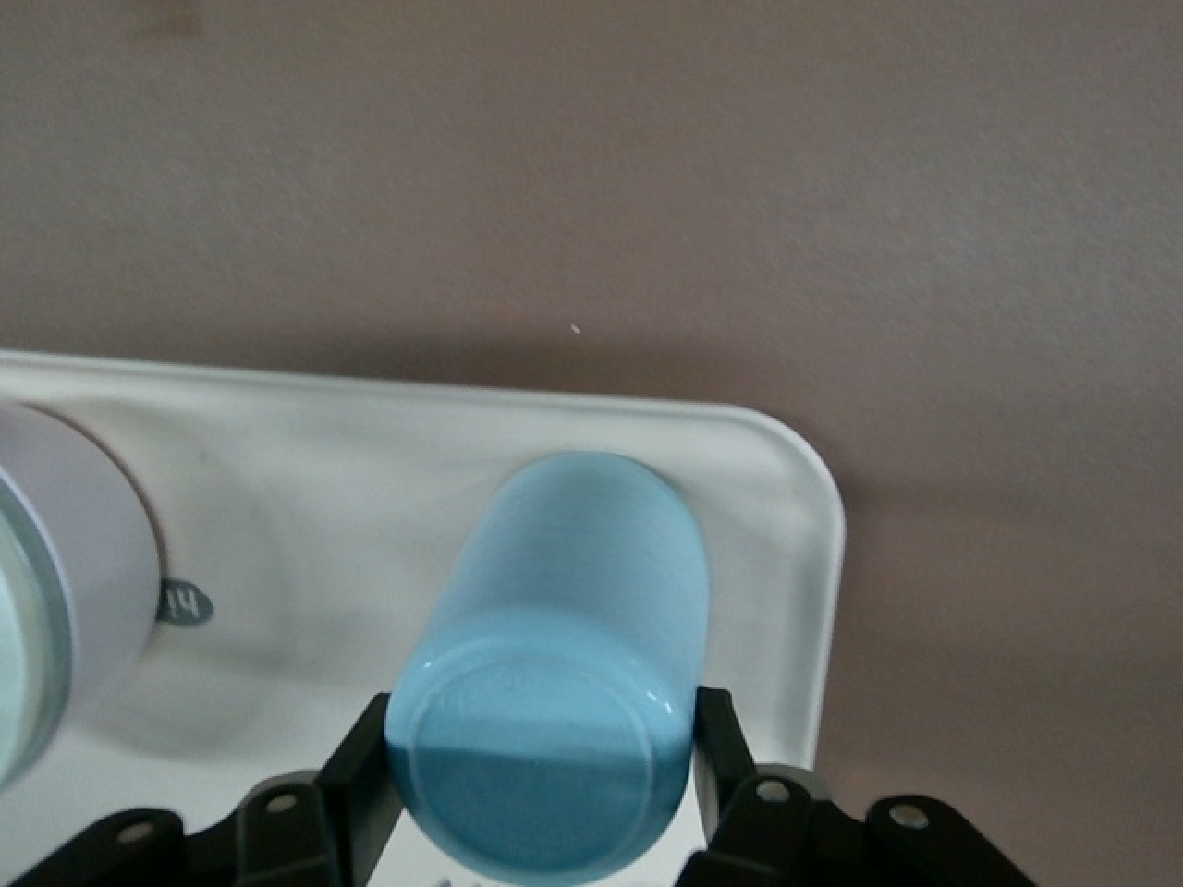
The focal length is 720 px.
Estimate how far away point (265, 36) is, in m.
0.192
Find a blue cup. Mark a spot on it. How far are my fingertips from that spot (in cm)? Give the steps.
Where the fingertips would meet: at (552, 722), depth ≈ 16.4 cm
Blue cup: at (540, 716), depth ≈ 12.4 cm
Forward = object depth - fingertip depth = 12.4 - 16.4 = -4.0 cm
Right of the fingertips ≈ 0.1 cm
Down from the fingertips ≈ -1.6 cm
Straight-line distance = √(forward² + right² + down²) = √((-4.0)² + 0.1² + (-1.6)²) = 4.3 cm
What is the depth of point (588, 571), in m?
0.142
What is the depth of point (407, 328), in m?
0.203
